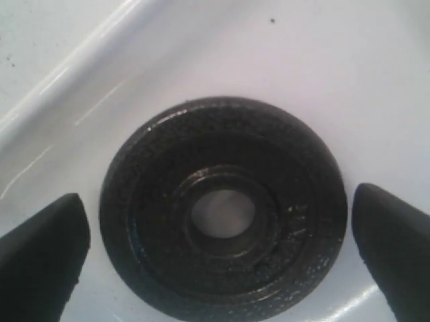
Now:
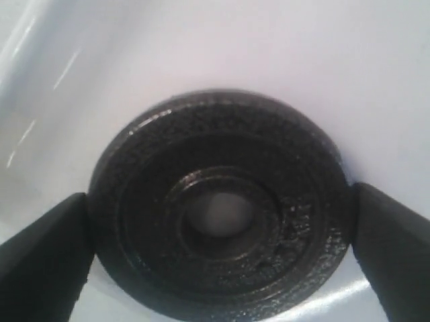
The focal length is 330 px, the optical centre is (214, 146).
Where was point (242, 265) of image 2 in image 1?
moved
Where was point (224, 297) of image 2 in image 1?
moved
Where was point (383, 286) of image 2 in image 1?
on the gripper
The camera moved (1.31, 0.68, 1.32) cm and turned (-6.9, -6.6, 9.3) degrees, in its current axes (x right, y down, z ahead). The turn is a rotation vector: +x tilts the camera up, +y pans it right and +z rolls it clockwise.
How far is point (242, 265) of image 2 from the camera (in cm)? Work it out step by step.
Match in image 1: it moved, so can't triangulate
Depth: about 11.0 cm
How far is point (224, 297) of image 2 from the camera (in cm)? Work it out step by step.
Match in image 1: it moved, so can't triangulate
Depth: about 11.2 cm
